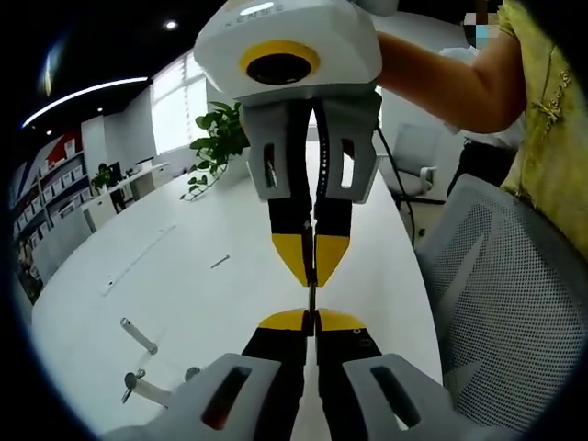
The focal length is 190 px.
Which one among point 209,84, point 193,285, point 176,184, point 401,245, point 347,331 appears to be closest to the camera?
point 347,331

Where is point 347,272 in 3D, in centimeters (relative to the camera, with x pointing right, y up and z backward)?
(5.9, -7.1, -27.6)

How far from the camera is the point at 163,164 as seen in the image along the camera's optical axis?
2.404 meters

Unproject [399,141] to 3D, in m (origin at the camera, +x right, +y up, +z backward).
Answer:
(0.876, 0.798, -1.596)

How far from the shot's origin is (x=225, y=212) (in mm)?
488

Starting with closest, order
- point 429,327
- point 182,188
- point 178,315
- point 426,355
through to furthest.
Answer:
point 426,355 < point 429,327 < point 178,315 < point 182,188

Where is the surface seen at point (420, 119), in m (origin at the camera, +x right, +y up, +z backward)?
(1.299, 1.206, -1.734)

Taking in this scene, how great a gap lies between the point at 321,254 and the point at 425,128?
1.927 meters

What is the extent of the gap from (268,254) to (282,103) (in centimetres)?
26.8

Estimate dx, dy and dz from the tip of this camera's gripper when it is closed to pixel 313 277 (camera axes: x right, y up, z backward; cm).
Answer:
(0.1, 2.1, -1.8)

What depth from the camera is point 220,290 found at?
10.07 inches

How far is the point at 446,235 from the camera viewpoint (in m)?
0.243

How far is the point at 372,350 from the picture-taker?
0.063 meters

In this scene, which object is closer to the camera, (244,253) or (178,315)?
(178,315)

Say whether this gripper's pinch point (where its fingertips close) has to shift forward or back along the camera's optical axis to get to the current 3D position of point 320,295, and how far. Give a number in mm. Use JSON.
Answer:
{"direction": "forward", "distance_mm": 128}

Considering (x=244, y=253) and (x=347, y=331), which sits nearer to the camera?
(x=347, y=331)

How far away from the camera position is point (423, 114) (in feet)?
5.540

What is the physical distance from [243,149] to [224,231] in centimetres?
41.0

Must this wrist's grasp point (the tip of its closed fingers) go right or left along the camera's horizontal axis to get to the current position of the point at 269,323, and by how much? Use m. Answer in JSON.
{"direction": "left", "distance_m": 0.023}

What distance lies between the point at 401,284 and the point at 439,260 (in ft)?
0.245

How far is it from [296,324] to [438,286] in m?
0.248

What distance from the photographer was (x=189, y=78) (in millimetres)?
2122

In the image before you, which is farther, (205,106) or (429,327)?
(205,106)

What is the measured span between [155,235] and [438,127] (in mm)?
2593

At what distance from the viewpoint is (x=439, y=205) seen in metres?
2.037

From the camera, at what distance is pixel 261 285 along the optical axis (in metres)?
0.264

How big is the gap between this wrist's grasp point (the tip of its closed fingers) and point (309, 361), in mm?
95
